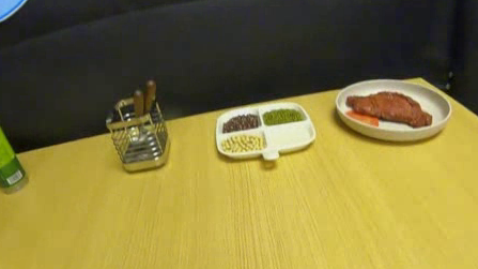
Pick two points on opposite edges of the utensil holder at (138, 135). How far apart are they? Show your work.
Real size ≈ 9.3 cm
Opposite edges: (112, 143), (165, 125)
Apparent size = √((165 - 112)² + (143 - 125)²) = 56 px
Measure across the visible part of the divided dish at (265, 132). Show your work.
Real size ≈ 15.6 cm
Opposite edges: (215, 140), (313, 126)
Apparent size = √((313 - 215)² + (140 - 126)²) = 99 px
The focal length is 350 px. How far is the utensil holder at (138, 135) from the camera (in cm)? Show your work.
Depth = focal length · real size / apparent size = 350 · 9.3 / 56 = 58.1 cm
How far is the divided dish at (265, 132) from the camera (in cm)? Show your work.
Depth = focal length · real size / apparent size = 350 · 15.6 / 99 = 55.2 cm
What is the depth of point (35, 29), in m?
0.617
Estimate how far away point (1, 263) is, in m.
0.431
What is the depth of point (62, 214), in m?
0.514
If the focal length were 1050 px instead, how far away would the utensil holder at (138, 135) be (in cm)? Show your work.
Depth = focal length · real size / apparent size = 1050 · 9.3 / 56 = 174.4 cm
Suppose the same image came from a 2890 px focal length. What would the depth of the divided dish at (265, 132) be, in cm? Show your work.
Depth = focal length · real size / apparent size = 2890 · 15.6 / 99 = 455.4 cm
